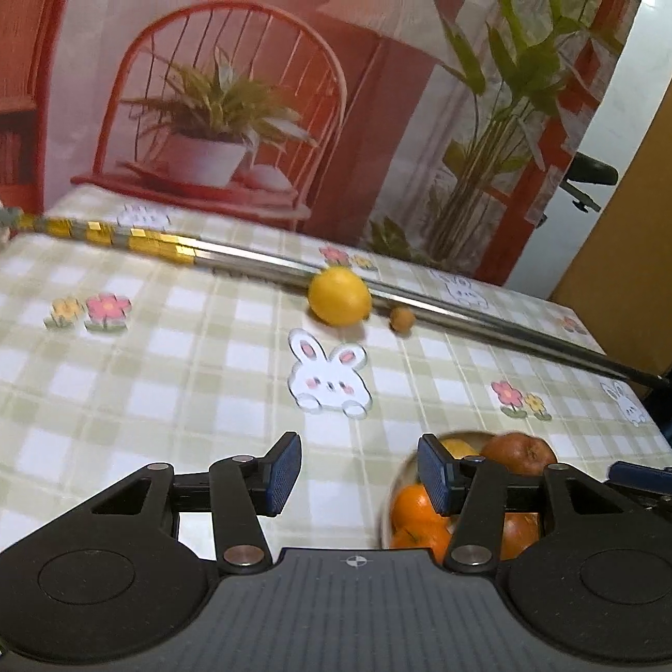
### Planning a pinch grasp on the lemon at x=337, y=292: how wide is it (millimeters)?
56 mm.

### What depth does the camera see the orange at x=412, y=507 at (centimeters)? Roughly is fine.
21 cm.

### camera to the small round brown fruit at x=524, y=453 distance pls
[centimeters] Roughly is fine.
25 cm.

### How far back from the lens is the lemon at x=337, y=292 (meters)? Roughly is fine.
0.35 m.

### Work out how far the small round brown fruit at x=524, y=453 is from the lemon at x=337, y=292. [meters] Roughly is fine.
0.21 m.

